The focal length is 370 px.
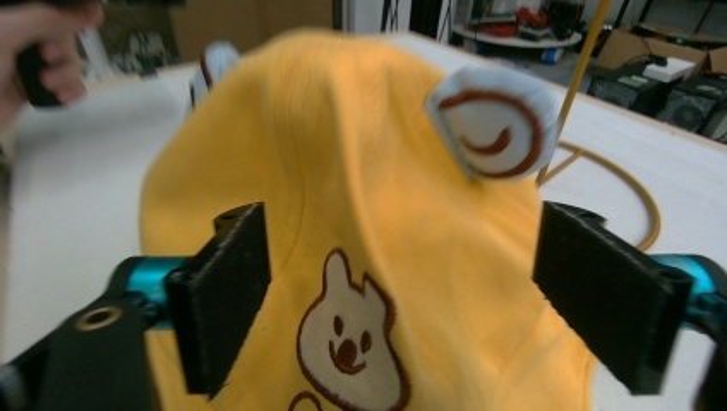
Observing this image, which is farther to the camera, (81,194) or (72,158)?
(72,158)

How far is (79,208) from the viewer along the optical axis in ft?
0.805

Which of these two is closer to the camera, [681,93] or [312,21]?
[681,93]

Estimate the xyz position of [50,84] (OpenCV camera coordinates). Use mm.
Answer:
(-235, -90, 277)

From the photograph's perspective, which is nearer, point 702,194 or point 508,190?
point 508,190

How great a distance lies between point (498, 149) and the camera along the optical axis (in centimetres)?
11.8

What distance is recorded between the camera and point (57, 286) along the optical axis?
19.5 cm

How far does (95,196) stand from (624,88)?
157.7cm

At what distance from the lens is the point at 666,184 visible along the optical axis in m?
0.284

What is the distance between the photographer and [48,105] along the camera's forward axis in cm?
28.9

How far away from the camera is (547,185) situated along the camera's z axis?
0.276m

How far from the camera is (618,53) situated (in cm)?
222.4

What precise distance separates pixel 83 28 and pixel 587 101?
0.470 metres

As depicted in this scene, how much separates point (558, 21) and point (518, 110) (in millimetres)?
3219

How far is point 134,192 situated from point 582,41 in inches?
131.70

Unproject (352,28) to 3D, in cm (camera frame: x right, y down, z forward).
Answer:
(-5.5, -88.2, 185.4)

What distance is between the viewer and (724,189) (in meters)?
0.280
